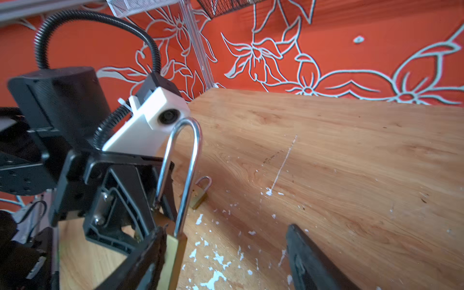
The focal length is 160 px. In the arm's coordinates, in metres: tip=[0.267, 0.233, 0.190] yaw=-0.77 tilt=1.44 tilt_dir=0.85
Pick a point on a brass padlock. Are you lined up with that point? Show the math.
Brass padlock: at (176, 241)
Spot straight below the gripper: below the image
Offset right in the image ≈ -0.039 m
Offset up in the image ≈ 0.007 m
Image right, in the arm's axes = (cos(yaw), sin(yaw)) = (cos(-0.77), sin(-0.77)) = (0.718, -0.696)
Image up, in the arm's axes = (-sin(yaw), cos(yaw)) = (0.696, 0.718)
Move = offset right · image right + offset up · image up = -0.039 · (0.718, -0.696) + 0.007 · (0.696, 0.718) = (-0.023, 0.032) m
Goal = tip + move = (0.267, 0.233) + (-0.023, 0.032) = (0.244, 0.265) m
Length of the move = √((-0.023)² + 0.032²) = 0.039 m
Lined up (within 0.02 m)? 0.039 ≥ 0.02, so no
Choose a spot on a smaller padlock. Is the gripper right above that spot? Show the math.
Smaller padlock: at (199, 192)
Spot straight below the gripper: below the image
Offset right in the image ≈ -0.104 m
Offset up in the image ≈ 0.171 m
Image right, in the arm's axes = (cos(yaw), sin(yaw)) = (cos(-0.77), sin(-0.77)) = (0.718, -0.696)
Image up, in the arm's axes = (-sin(yaw), cos(yaw)) = (0.696, 0.718)
Move = offset right · image right + offset up · image up = -0.104 · (0.718, -0.696) + 0.171 · (0.696, 0.718) = (0.044, 0.195) m
Goal = tip + move = (0.267, 0.233) + (0.044, 0.195) = (0.311, 0.428) m
Length of the move = √(0.044² + 0.195²) = 0.200 m
Lined up (within 0.02 m)? 0.200 ≥ 0.02, so no
